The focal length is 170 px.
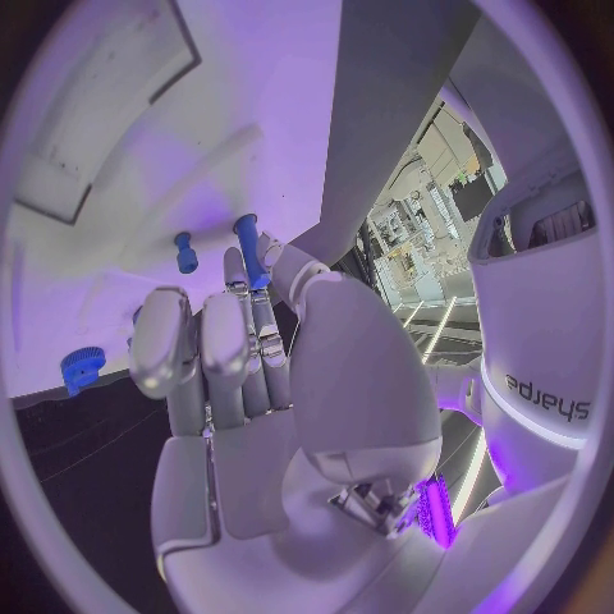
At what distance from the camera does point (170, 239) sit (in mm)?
90

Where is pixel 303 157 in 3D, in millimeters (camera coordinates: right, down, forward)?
(2, -88, 110)

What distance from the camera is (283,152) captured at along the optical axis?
0.315 ft

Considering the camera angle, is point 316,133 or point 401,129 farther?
point 401,129

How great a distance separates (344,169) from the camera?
15.2 cm

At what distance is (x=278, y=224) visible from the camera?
170 millimetres

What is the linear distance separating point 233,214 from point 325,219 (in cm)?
15.7

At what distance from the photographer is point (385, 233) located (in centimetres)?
305.5

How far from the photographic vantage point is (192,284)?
0.154 m

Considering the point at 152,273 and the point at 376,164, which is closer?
the point at 152,273

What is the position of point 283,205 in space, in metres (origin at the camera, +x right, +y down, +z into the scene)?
(-0.016, -0.074, 0.147)

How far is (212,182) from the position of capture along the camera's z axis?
0.080 meters

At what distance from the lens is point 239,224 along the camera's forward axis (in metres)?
0.120

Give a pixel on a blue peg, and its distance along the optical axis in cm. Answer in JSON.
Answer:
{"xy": [250, 251], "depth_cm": 12.0}

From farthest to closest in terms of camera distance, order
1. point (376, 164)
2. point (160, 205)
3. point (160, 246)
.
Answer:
1. point (376, 164)
2. point (160, 246)
3. point (160, 205)

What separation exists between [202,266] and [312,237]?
179mm

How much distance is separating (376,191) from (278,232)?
0.628ft

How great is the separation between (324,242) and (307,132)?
0.809 feet
